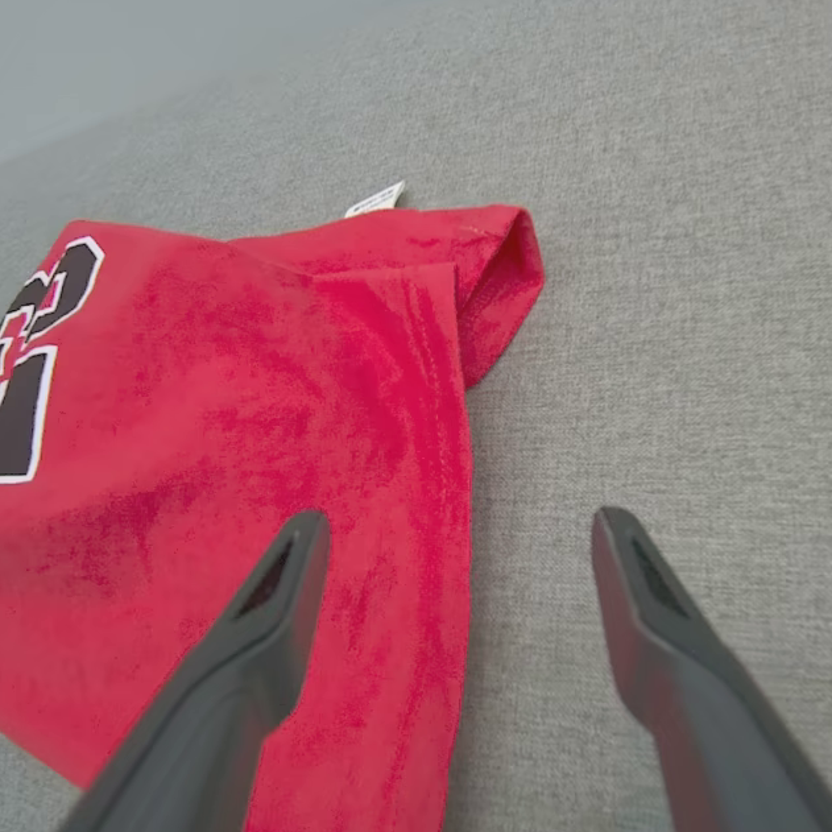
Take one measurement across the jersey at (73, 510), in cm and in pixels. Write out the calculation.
True size: about 17.6 cm
Opposite edges: (73, 223), (73, 783)
Apparent size = 783 - 223 = 560 px
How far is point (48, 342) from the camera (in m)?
0.197
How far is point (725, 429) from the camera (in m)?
0.150
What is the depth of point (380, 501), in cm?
17.0
